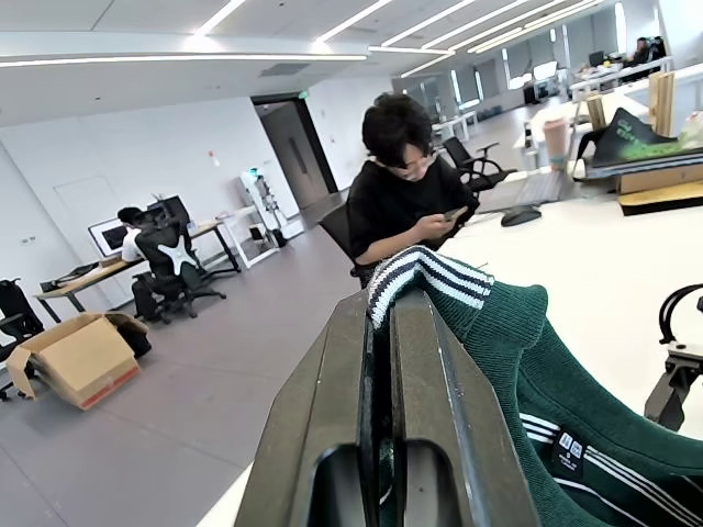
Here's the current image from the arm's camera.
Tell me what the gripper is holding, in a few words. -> green fabric with white stripes
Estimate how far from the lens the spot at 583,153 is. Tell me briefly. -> Maybe 103.9 cm.
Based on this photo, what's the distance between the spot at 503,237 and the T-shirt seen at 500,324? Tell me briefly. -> That's roughly 86.7 cm.
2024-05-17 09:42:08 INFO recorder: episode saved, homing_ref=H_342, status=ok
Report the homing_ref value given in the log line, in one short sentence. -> The homing_ref value is H_342.
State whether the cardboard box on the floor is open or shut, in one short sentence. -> The cardboard box is open.
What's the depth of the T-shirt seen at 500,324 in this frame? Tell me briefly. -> It's about 9.7 cm away.
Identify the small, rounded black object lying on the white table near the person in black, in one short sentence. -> It is a computer mouse.
